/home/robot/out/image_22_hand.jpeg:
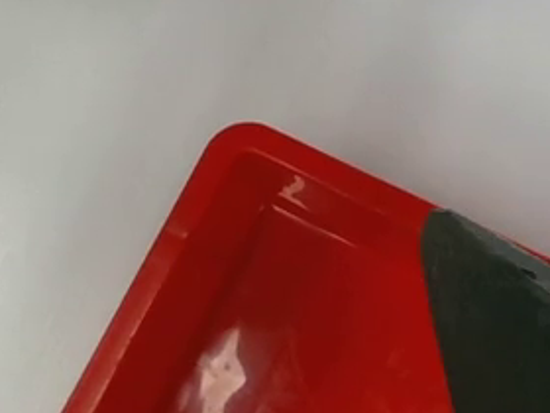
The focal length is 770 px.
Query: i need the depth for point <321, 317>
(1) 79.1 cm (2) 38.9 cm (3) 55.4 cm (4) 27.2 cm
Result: (2) 38.9 cm
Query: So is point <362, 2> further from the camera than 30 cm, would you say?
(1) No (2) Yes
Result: (2) Yes
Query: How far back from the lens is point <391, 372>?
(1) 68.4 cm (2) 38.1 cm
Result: (2) 38.1 cm
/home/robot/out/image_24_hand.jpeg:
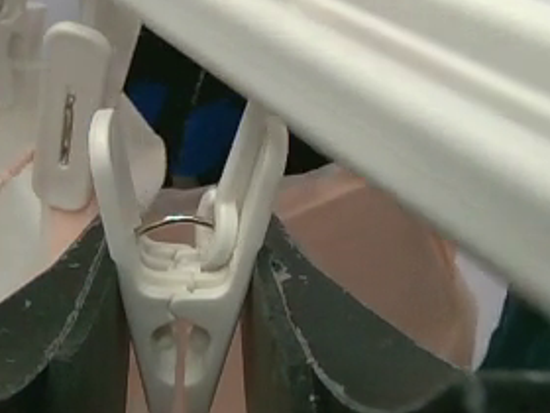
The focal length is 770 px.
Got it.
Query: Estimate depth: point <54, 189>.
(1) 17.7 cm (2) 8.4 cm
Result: (1) 17.7 cm
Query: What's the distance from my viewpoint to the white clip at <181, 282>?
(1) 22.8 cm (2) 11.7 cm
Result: (2) 11.7 cm
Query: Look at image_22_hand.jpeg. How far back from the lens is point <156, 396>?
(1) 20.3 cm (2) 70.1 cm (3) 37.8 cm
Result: (3) 37.8 cm
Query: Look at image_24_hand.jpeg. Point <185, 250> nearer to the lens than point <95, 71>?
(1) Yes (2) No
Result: (1) Yes
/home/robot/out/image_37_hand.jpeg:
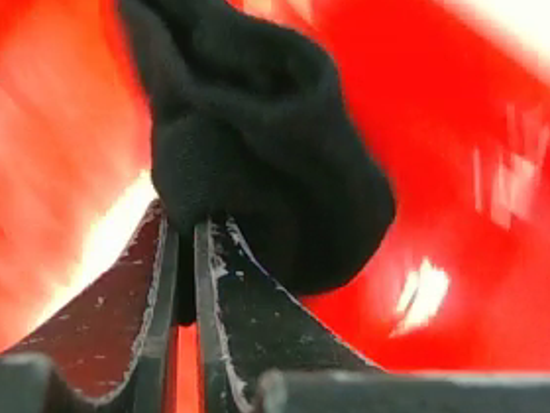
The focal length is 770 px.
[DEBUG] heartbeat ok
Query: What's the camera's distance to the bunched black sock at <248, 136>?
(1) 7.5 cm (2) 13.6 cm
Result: (2) 13.6 cm
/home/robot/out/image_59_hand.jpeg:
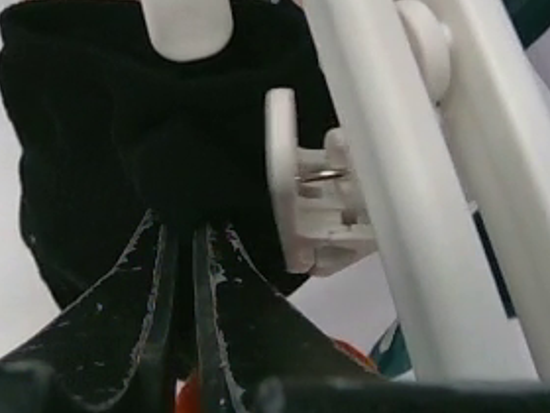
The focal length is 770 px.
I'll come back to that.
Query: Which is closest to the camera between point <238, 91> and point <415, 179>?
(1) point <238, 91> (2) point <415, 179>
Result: (2) point <415, 179>
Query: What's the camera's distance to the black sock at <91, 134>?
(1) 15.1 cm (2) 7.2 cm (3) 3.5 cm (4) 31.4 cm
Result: (1) 15.1 cm
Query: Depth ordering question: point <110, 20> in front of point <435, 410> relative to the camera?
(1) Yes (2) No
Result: (2) No
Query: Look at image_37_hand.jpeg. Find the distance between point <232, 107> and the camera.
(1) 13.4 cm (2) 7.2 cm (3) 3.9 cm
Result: (1) 13.4 cm
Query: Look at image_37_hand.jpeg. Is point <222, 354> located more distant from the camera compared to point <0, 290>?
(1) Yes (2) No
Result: (2) No
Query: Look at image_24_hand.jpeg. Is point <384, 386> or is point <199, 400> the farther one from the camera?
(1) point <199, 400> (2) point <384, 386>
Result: (1) point <199, 400>
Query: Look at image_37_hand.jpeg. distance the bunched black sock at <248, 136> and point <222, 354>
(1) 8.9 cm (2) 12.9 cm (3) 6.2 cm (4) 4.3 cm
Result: (3) 6.2 cm
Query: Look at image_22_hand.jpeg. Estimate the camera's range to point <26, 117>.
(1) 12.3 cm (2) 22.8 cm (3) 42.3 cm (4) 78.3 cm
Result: (3) 42.3 cm
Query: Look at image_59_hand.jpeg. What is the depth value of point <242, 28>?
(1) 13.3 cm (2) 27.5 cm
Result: (1) 13.3 cm
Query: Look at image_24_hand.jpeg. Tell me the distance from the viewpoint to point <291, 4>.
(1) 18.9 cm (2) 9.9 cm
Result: (2) 9.9 cm
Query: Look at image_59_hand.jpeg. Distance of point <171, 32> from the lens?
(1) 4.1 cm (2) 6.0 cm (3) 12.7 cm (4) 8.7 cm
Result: (3) 12.7 cm
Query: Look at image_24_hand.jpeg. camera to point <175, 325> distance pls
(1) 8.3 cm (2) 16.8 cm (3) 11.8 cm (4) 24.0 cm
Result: (3) 11.8 cm
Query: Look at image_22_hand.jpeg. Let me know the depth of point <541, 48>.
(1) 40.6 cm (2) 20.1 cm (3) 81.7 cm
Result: (1) 40.6 cm
